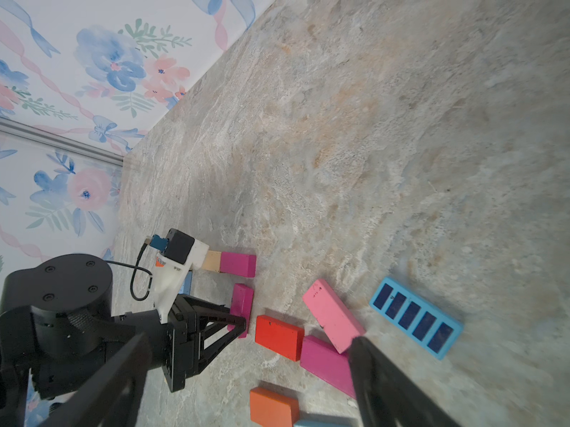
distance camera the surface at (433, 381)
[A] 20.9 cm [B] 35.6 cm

[A] 20.9 cm

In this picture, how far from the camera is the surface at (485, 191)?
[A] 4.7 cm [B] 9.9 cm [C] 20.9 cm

[C] 20.9 cm

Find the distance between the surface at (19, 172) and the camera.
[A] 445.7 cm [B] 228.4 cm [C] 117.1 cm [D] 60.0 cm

[D] 60.0 cm

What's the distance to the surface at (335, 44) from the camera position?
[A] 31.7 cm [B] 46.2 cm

[A] 31.7 cm

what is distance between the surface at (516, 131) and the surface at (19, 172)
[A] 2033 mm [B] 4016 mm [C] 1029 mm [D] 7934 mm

[C] 1029 mm

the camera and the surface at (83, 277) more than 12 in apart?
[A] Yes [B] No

[B] No

